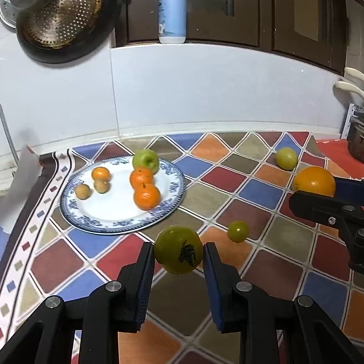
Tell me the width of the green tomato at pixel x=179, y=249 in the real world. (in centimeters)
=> 2.8 cm
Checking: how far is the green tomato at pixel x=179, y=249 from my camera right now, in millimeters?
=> 105 mm
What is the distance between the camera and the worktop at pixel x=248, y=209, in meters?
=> 0.311 m
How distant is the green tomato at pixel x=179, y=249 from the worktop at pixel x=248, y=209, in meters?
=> 0.234 m
